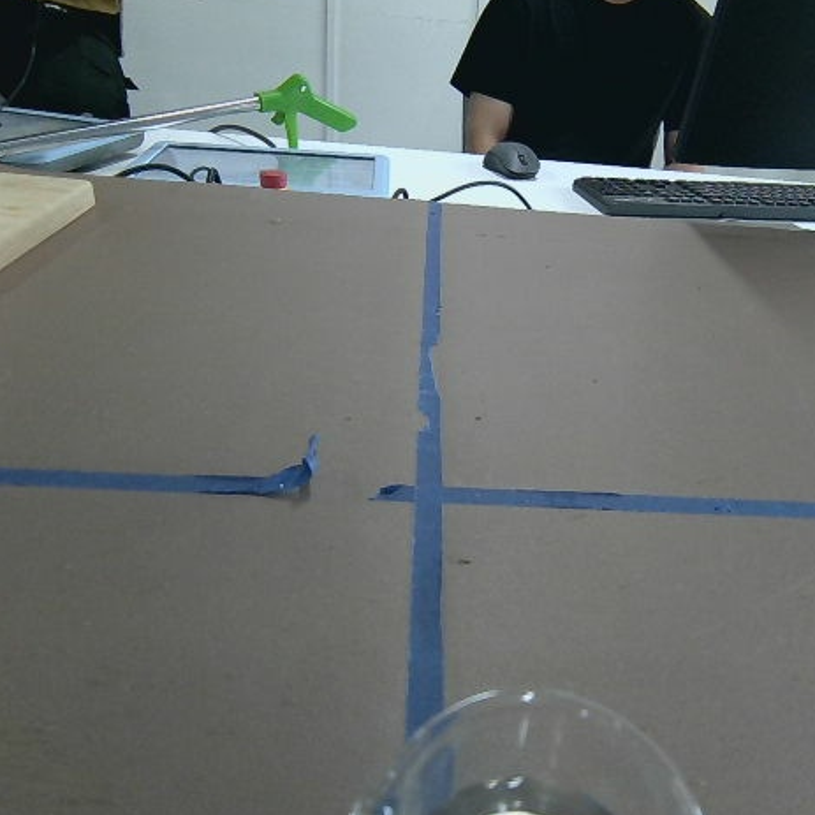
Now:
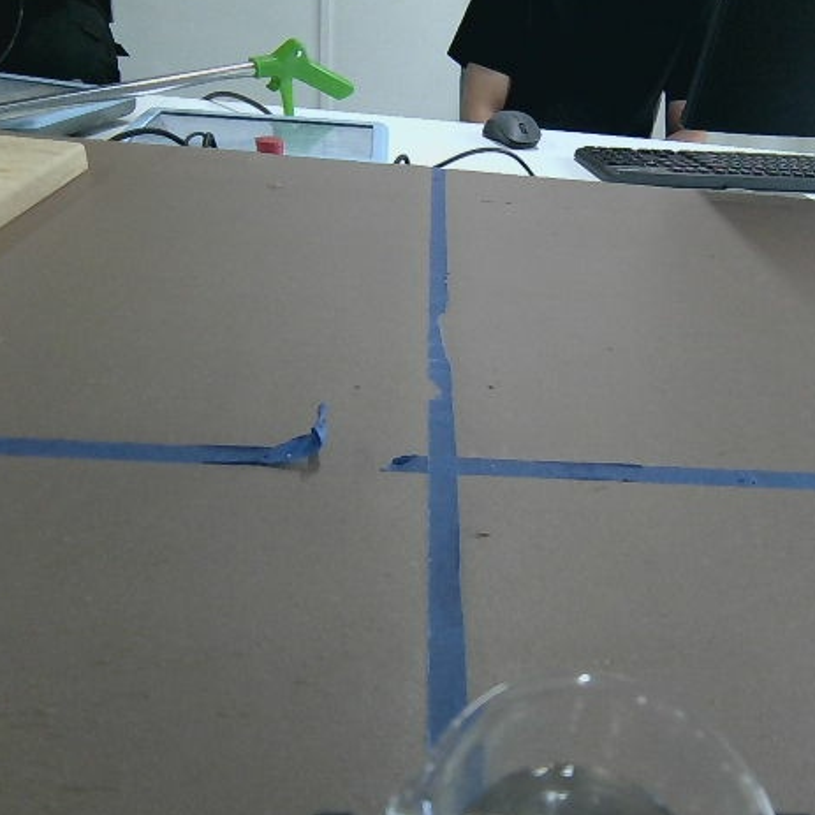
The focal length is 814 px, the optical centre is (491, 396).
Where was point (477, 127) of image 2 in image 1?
[478, 158]
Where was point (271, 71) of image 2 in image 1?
[276, 105]
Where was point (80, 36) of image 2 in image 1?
[90, 71]
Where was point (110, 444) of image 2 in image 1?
[110, 474]
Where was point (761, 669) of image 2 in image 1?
[727, 691]
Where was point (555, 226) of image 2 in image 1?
[547, 259]
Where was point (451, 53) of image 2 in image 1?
[453, 82]
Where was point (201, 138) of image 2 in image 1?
[206, 173]
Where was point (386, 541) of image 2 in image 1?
[371, 567]
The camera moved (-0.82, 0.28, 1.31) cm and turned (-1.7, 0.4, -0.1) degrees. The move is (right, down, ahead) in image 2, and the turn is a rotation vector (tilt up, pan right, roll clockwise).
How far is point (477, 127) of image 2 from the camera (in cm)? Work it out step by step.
Same point in image 1: (478, 158)
Lens distortion: small
Corrected for the turn = (478, 158) rotated by (1.7, -0.4, 0.1) degrees = (473, 131)
Parallax in x = 473 - 477 = -4 px, too small to triangulate
Estimated depth ≈ 126.3 cm
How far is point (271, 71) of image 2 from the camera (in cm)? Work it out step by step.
Same point in image 1: (276, 105)
Lens distortion: small
Corrected for the turn = (276, 105) rotated by (1.7, -0.4, 0.1) degrees = (268, 76)
Parallax in y = 76 - 71 = 5 px, too small to triangulate
Estimated depth ≈ 105.1 cm
